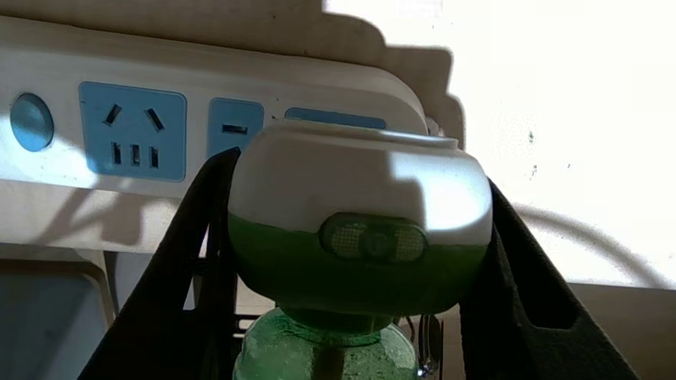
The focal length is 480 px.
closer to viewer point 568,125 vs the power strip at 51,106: the power strip at 51,106
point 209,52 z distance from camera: 15.6 centimetres
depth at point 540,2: 17.8 centimetres
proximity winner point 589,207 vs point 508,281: point 508,281
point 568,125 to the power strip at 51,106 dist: 20.3 centimetres
